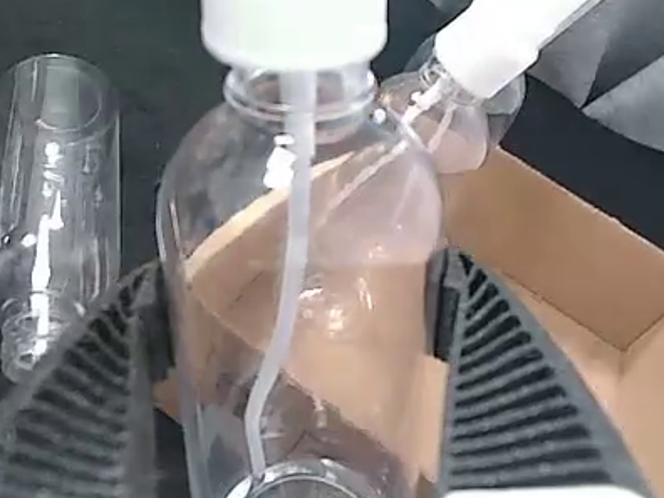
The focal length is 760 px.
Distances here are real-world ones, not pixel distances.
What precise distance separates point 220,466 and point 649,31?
365 mm

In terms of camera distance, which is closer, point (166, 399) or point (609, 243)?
point (166, 399)

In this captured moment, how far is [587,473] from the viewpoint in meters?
0.09

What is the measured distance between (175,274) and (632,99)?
0.38 metres

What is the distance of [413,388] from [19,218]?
13.3cm

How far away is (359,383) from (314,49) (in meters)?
0.06

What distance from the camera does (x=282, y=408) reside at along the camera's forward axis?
0.435 ft

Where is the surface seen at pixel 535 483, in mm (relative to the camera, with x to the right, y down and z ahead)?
(23, 27, 92)

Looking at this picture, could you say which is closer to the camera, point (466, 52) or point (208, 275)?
point (208, 275)

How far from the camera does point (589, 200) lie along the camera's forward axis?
1.296ft

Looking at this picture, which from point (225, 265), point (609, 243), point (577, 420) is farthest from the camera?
point (609, 243)

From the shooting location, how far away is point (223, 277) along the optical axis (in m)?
0.12

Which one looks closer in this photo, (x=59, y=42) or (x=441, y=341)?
(x=441, y=341)

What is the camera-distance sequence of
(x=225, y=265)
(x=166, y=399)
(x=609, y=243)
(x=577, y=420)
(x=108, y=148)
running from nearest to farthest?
(x=577, y=420) < (x=225, y=265) < (x=166, y=399) < (x=108, y=148) < (x=609, y=243)

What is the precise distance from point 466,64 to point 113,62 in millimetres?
185

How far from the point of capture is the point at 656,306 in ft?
0.99

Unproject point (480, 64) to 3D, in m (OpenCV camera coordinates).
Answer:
(0.040, -0.049, 0.201)

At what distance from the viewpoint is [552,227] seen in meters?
0.31

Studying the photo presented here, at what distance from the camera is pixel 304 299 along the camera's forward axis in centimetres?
12.1

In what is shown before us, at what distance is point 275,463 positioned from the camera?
14.0 centimetres

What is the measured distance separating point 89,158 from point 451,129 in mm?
112

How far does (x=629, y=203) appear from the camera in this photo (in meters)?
0.41

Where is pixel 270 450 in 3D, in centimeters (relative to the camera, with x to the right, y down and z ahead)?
(-1.1, 3.5, 13.8)
